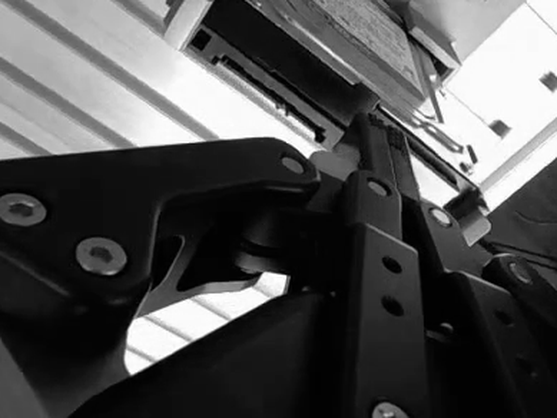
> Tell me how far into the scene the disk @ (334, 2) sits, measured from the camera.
20.9 centimeters from the camera.
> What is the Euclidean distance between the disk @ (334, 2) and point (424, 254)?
Just about 13.0 centimeters.
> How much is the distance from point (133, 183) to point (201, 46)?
Approximately 8.2 centimeters.
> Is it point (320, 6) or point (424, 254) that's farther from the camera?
My answer is point (320, 6).
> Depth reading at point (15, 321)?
7.7 centimeters or so.
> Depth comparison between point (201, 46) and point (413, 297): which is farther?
Point (201, 46) is deeper.
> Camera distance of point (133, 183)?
The camera is 9.2 centimeters from point (133, 183).
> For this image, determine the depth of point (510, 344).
Roughly 8.5 centimeters from the viewpoint.
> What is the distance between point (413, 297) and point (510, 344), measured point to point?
1.6 centimeters
